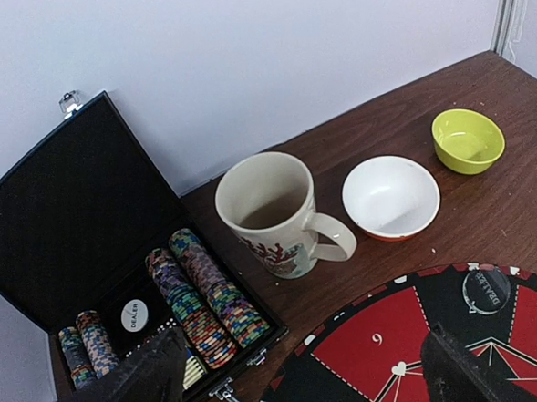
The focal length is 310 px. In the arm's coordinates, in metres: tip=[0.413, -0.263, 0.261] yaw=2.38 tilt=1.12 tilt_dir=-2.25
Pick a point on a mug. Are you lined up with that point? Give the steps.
Mug: at (264, 196)
Where the gripper would land if lowered straight down: (341, 384)
Offset right in the image ≈ -0.070 m
Offset up in the image ≈ 0.192 m
Image right, in the arm's axes = (cos(yaw), sin(yaw)) = (cos(2.38), sin(2.38)) = (-0.724, 0.690)
Image up, in the arm's axes = (-sin(yaw), cos(yaw)) = (-0.690, -0.724)
Move = offset right · image right + offset up · image up = -0.070 · (-0.724, 0.690) + 0.192 · (-0.690, -0.724) = (-0.082, -0.187) m
Target = tip + move = (0.413, -0.263) + (-0.082, -0.187) = (0.331, -0.450) m
Length of the move = √((-0.082)² + (-0.187)²) = 0.204 m
Lined up (within 0.02 m)? 0.204 ≥ 0.02, so no
